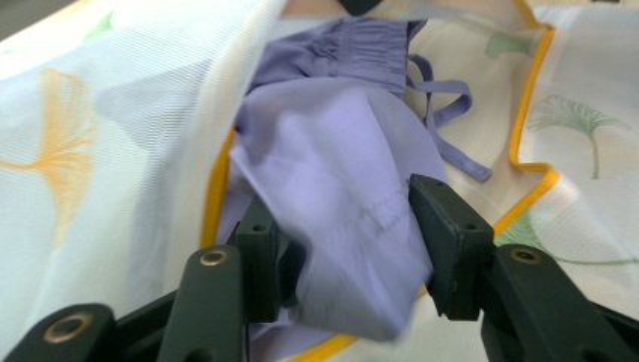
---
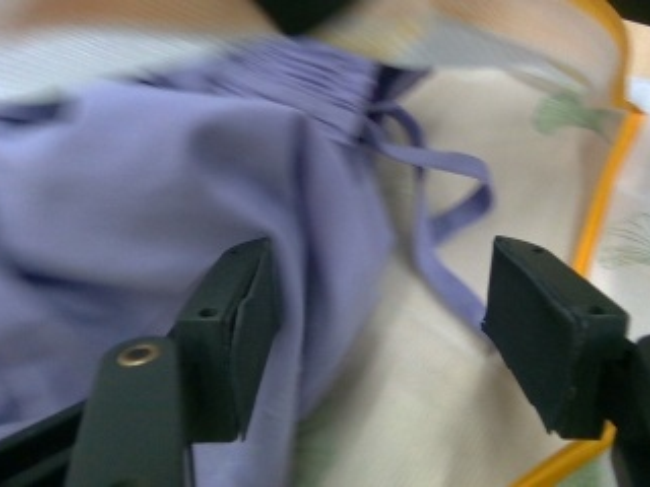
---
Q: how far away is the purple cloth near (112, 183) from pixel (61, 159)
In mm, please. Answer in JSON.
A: {"result_mm": 12}
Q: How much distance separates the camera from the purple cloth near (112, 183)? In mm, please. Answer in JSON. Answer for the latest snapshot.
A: {"result_mm": 92}
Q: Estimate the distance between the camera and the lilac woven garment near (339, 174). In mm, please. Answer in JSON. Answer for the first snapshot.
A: {"result_mm": 91}
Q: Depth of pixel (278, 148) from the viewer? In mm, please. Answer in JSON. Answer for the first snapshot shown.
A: {"result_mm": 95}
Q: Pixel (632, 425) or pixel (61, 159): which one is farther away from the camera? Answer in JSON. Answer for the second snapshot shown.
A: {"result": "pixel (61, 159)"}
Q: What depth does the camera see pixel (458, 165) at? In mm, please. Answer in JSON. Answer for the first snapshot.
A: {"result_mm": 202}
